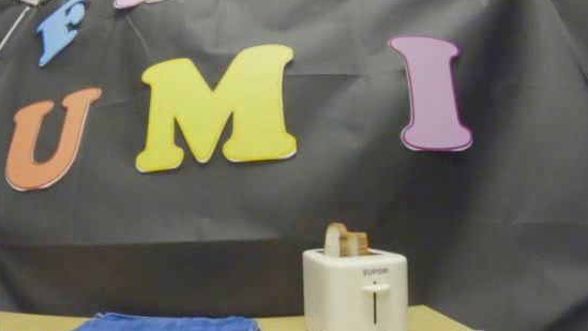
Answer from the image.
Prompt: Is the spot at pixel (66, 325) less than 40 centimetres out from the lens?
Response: no

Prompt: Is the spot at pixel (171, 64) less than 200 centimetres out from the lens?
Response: yes

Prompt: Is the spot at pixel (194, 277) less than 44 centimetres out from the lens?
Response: no

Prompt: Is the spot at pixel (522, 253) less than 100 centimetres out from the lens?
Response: yes

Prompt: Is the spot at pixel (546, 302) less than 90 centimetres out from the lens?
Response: yes

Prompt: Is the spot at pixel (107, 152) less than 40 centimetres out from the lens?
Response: no

